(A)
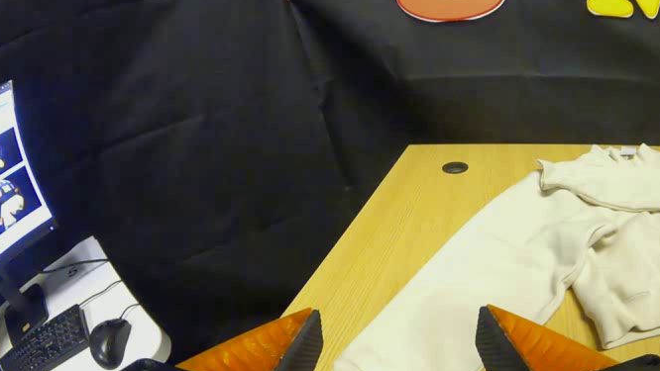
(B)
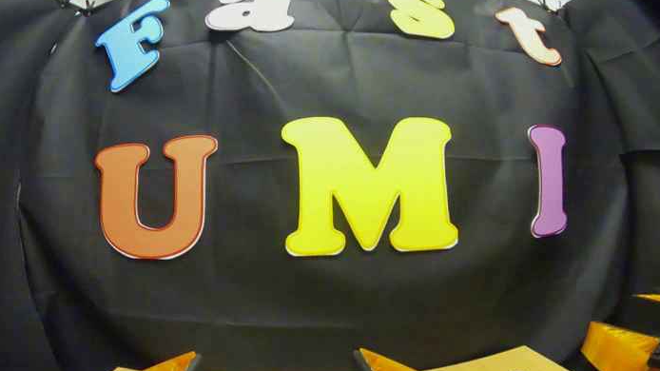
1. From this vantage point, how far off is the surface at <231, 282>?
46.8 centimetres
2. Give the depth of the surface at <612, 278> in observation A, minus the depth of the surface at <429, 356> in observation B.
-26.8 centimetres
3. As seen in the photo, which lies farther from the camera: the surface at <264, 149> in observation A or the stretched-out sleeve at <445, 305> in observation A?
the surface at <264, 149> in observation A
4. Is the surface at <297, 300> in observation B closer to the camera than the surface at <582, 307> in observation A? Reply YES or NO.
NO
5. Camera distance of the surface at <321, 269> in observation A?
41.2 centimetres
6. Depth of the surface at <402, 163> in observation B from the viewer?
51.4 centimetres
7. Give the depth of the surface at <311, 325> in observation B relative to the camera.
46.5 centimetres
